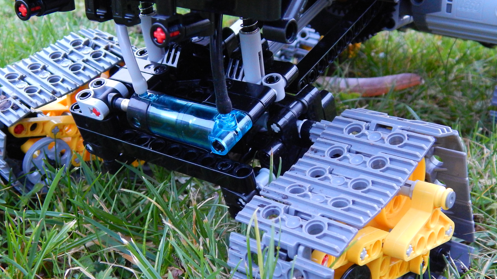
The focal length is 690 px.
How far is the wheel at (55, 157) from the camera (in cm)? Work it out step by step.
Endpoints: (23, 172), (67, 143)
Physical size ≈ 2.4 cm
Size in pixels = √((67 − 23)² + (172 − 143)²) = 53 px
Distance from the camera = focal length × physical size ÷ size in pixels = 690 × 2.4 ÷ 53 = 31.2 cm
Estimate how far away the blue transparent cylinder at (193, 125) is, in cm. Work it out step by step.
Endpoints: (147, 110), (247, 131)
Physical size ≈ 3.6 cm
Size in pixels = √((247 − 147)² + (131 − 110)²) = 102 px
Distance from the camera = focal length × physical size ÷ size in pixels = 690 × 3.6 ÷ 102 = 24.4 cm
